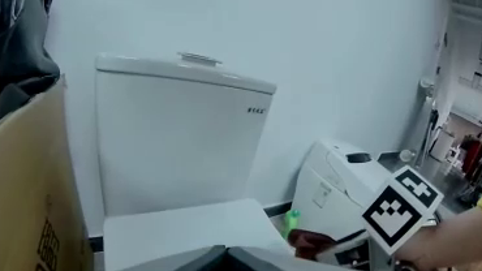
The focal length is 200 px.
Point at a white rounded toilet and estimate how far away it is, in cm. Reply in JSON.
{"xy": [180, 127], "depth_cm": 35.5}
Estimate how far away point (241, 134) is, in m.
0.43
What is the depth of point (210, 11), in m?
0.45
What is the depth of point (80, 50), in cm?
36.2
